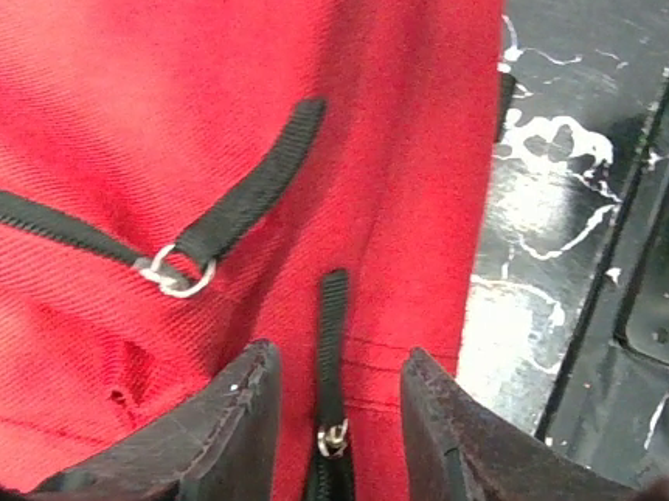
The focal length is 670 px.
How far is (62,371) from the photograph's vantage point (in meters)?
0.152

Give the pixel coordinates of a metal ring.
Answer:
(176, 270)

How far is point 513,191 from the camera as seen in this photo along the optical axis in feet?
0.896

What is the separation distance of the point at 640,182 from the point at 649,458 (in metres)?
0.113

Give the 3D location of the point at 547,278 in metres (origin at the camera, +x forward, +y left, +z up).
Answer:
(0.269, -0.086, -0.012)

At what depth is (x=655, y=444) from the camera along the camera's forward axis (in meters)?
0.263

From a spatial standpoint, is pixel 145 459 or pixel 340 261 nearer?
pixel 145 459

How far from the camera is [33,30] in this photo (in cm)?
15.9

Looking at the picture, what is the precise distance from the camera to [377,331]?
0.187 m

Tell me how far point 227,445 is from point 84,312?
57mm

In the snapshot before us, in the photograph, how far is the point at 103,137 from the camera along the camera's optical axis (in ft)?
0.504

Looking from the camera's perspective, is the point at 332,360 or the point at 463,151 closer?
the point at 332,360

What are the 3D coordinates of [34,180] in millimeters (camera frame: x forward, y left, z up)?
(142, 63, 15)

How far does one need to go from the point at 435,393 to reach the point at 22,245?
83mm

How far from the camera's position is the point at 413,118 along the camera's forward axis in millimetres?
192

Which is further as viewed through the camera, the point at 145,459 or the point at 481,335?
the point at 481,335

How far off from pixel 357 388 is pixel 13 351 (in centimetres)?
8.7

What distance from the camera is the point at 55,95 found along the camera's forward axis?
6.11 inches
